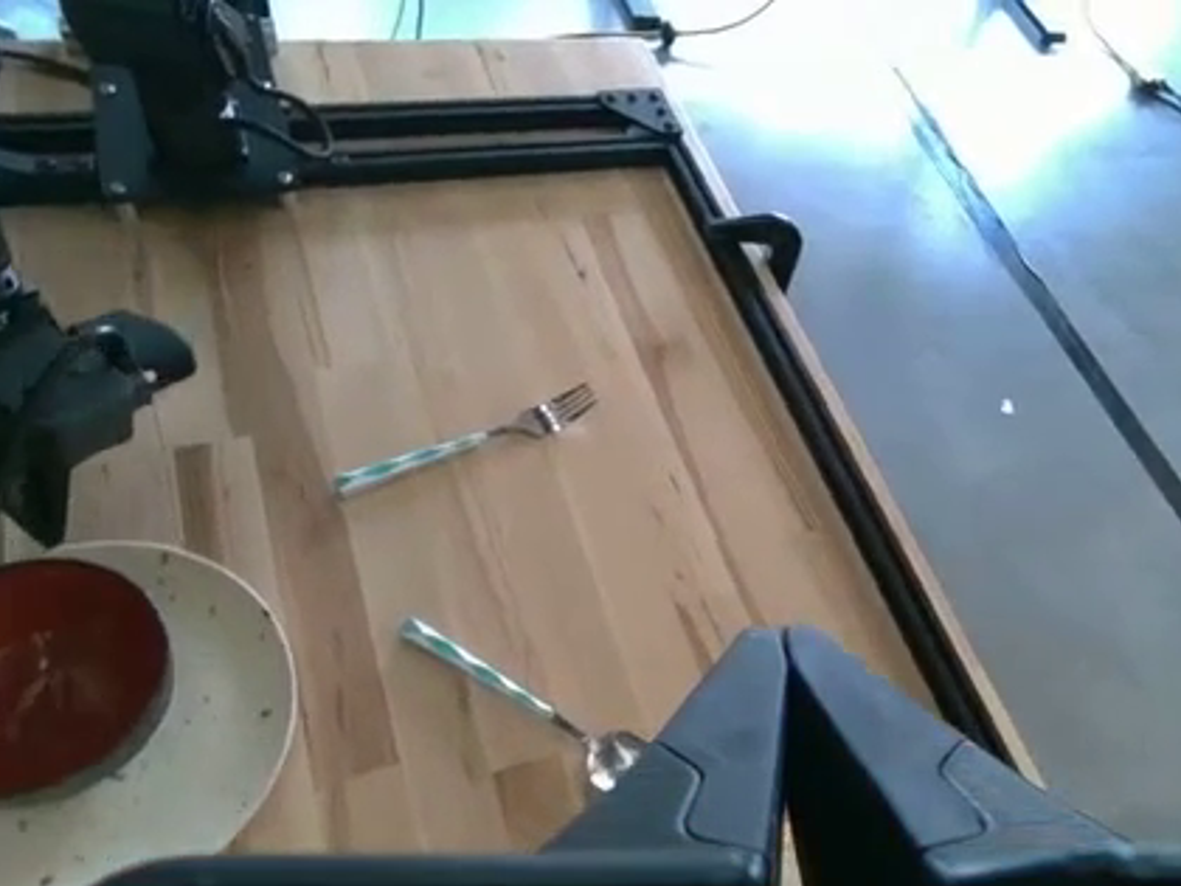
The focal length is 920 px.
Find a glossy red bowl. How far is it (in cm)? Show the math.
Location: (15, 693)
Endpoints: (16, 563), (16, 800)
Size in pixels = 800 - 563 = 237 px
Actual size: about 11.1 cm
Depth = focal length * actual size / size in pixels = 920 * 11.1 / 237 = 43.1 cm
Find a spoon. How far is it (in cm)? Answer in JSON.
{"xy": [603, 749], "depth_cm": 51.9}
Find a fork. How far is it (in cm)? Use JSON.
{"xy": [558, 412], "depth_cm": 63.9}
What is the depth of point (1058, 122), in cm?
268.1
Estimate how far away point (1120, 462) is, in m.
1.99
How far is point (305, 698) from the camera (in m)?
0.50
